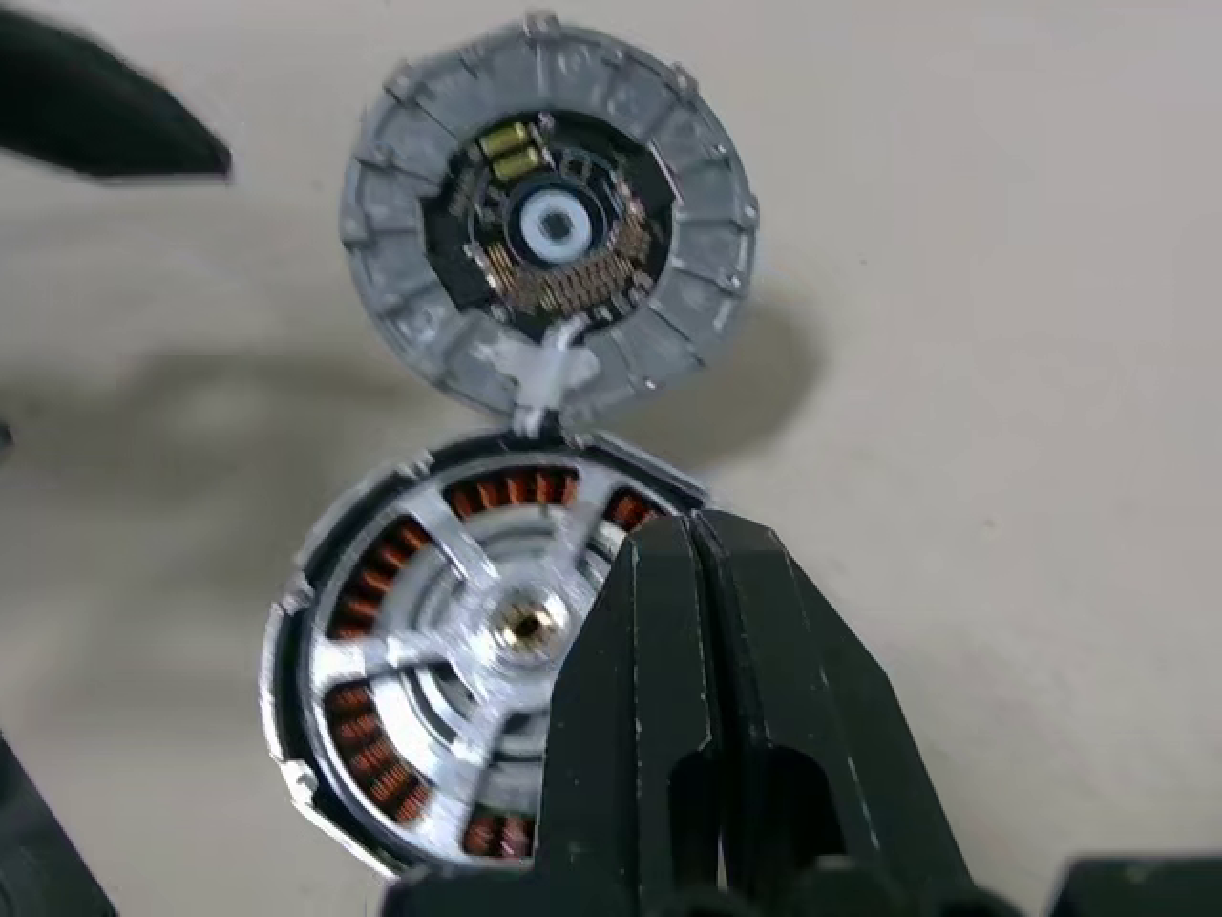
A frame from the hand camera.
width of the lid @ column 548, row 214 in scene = 9.3 centimetres
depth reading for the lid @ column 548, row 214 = 17.3 centimetres
